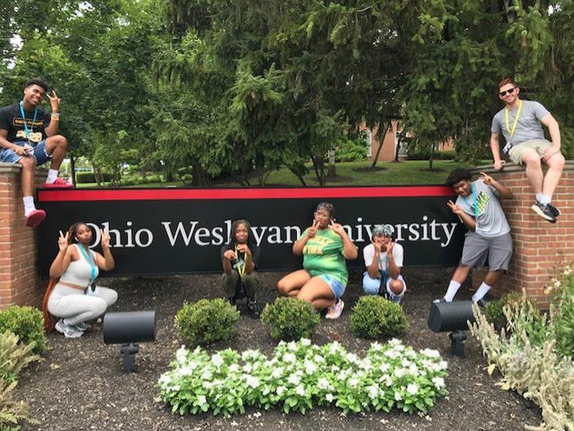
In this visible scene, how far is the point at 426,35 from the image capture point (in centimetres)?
652

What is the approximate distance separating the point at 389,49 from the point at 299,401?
5.76 meters

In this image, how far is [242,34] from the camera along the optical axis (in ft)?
24.4

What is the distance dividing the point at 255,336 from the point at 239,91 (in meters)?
2.97

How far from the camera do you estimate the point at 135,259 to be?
5661mm

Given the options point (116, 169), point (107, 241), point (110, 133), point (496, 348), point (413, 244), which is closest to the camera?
point (496, 348)

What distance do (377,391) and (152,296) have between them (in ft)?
12.3

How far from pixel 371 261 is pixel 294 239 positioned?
3.47 ft

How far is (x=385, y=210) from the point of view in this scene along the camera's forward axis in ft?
19.8

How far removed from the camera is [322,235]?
5.30m

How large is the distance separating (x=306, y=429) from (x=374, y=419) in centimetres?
48

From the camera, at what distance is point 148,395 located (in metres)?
3.44

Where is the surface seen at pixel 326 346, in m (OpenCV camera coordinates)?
(0.32, 1.05, 3.75)

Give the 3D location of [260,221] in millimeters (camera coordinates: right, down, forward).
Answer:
(-333, 73, 5843)

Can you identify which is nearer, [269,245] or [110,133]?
[269,245]

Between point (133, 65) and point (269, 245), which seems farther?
point (133, 65)

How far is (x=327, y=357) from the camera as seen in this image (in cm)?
363

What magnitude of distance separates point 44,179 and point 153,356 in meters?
3.11

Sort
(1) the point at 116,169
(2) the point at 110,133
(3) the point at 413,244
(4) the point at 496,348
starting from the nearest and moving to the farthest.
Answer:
1. (4) the point at 496,348
2. (3) the point at 413,244
3. (2) the point at 110,133
4. (1) the point at 116,169

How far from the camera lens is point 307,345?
3776mm

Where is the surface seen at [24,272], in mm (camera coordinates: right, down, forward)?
(-2878, 623, 5155)

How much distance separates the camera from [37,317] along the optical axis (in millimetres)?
4137

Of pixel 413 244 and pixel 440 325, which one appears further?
pixel 413 244
